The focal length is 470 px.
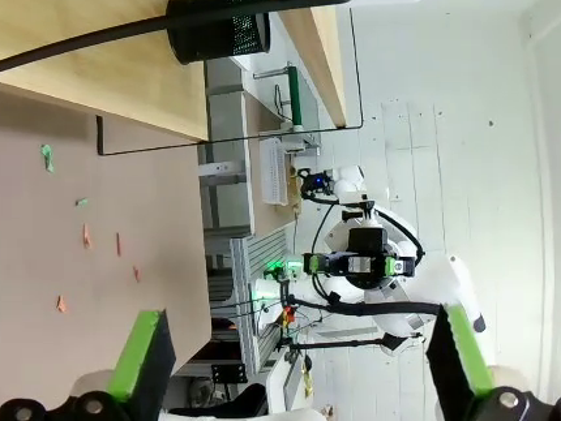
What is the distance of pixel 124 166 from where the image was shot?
69.6 cm

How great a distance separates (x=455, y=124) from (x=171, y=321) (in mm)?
3049

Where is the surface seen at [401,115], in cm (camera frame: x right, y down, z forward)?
(91.2, -71.1, 343.6)

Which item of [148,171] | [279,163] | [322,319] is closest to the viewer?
[148,171]

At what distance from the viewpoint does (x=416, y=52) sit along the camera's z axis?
3340 mm

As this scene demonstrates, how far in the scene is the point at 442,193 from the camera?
3408 mm

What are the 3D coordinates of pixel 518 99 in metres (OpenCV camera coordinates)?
(1.783, -0.806, 3.159)

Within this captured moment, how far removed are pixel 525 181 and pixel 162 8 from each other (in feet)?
11.014

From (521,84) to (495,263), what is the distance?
1.369 metres

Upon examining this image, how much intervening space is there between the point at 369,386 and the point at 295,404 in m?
1.530

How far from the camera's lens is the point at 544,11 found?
2.667 metres

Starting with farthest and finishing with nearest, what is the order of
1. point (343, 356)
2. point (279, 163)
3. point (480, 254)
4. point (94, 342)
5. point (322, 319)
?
point (343, 356), point (480, 254), point (322, 319), point (279, 163), point (94, 342)

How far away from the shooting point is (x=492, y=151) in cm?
326.9

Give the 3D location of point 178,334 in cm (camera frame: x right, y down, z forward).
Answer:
(-18.9, 23.1, 84.5)

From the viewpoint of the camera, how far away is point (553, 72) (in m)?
2.764

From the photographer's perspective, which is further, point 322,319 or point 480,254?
point 480,254

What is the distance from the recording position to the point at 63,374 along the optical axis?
498 millimetres

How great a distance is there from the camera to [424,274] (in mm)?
765

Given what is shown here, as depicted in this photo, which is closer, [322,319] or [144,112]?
[144,112]

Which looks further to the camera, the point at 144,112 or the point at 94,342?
the point at 94,342

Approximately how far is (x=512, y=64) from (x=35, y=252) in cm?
352.6

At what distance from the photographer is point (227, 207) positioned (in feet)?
12.128

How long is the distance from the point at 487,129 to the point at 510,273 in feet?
3.602
